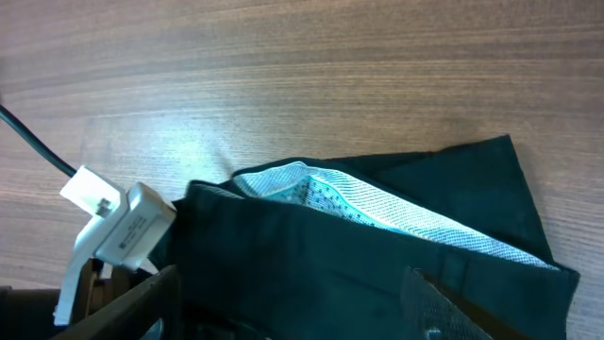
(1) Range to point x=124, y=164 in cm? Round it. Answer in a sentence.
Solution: The camera is 32 cm from point x=124, y=164.
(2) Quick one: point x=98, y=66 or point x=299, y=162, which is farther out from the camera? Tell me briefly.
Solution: Point x=98, y=66, I'd say.
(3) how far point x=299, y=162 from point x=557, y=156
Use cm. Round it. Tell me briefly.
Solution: Just about 18 cm.
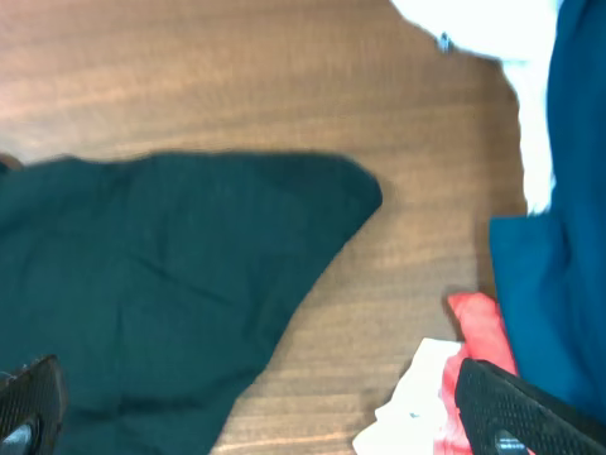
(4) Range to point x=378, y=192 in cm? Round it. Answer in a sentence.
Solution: The camera is 36 cm from point x=378, y=192.
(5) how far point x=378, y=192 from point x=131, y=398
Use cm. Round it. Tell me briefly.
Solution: Just about 26 cm.
